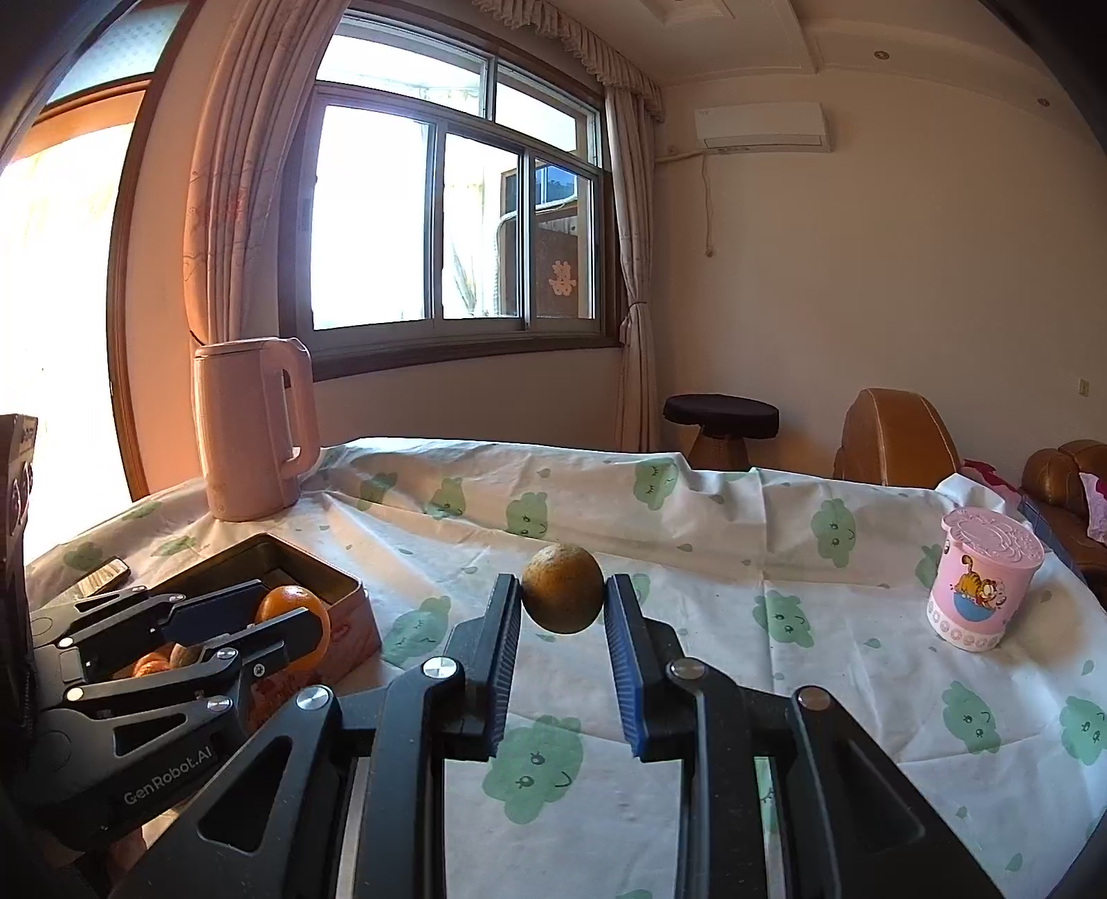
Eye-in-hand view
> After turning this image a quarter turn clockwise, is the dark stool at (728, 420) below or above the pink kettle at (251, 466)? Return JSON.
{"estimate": "below"}
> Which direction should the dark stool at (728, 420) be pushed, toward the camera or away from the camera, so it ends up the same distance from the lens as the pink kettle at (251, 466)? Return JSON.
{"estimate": "toward the camera"}
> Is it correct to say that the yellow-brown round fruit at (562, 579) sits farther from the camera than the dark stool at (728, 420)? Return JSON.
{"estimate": "no"}
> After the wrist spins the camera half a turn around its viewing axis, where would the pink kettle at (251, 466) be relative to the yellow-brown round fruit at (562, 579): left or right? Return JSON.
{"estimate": "right"}
